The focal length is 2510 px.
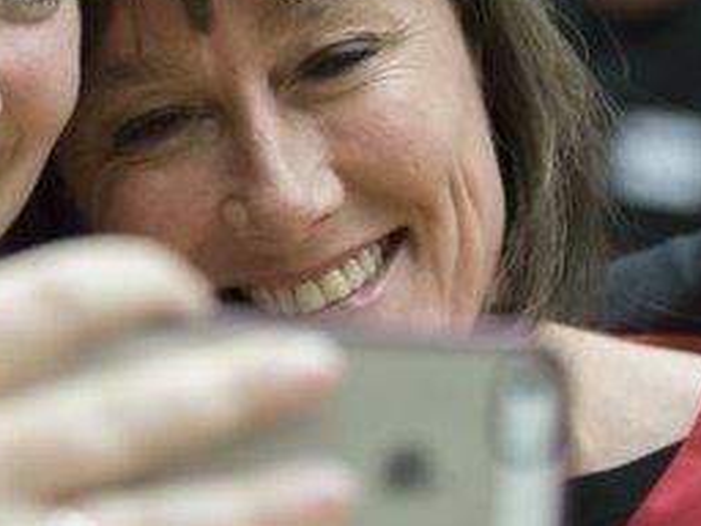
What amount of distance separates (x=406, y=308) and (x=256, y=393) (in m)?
1.01

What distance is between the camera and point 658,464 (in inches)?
72.1

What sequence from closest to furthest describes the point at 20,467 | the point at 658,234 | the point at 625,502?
the point at 20,467 < the point at 625,502 < the point at 658,234

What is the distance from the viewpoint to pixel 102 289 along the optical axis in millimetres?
891

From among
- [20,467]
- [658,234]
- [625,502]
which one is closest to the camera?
[20,467]

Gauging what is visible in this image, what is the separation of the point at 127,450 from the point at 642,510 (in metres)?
0.95

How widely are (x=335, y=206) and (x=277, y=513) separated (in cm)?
93

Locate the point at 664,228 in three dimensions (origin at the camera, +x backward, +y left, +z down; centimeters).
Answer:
(-484, -60, -7)

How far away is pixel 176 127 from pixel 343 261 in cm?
16

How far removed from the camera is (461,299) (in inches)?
76.8

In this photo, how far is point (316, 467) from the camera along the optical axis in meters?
0.93

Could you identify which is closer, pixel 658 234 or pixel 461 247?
pixel 461 247

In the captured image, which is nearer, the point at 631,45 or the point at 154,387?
the point at 154,387

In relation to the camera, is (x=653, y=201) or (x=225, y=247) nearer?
(x=225, y=247)

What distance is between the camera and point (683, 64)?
5.11 meters

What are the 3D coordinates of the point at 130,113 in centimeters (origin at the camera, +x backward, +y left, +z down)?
(-182, 16, -11)

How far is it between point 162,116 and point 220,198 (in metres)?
0.08

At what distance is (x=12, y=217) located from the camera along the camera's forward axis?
1.66 m

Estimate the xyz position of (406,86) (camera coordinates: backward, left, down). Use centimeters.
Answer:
(-188, -4, -13)

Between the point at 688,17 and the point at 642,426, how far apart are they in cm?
343

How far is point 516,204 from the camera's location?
2089 millimetres

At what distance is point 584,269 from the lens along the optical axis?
2.15 meters

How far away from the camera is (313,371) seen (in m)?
0.91
